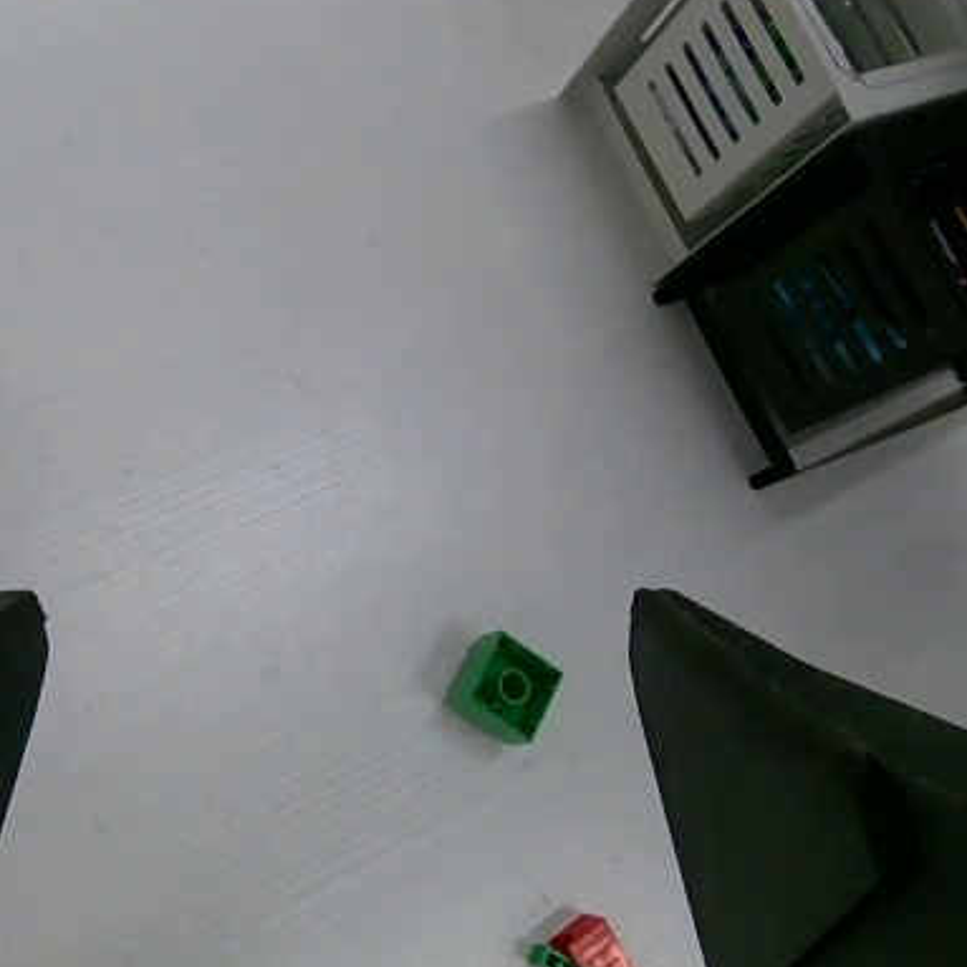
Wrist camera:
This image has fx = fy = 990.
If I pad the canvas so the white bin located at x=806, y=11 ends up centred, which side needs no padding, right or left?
left
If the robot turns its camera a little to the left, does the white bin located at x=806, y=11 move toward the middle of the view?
no
